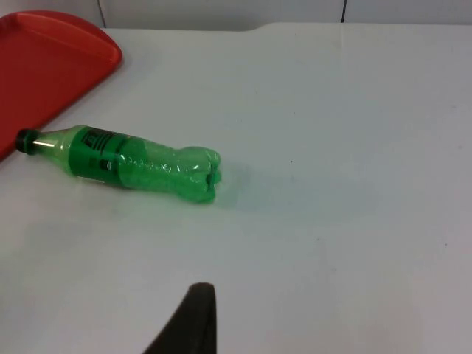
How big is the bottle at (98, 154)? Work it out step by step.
Real size ≈ 23.8 cm
Edges: (16, 137), (220, 179)
Size in pixels = √((220 − 16)² + (179 − 137)²) = 208 px
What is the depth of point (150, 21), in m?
0.753
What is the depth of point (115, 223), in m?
0.480
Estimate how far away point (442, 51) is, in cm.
66.0
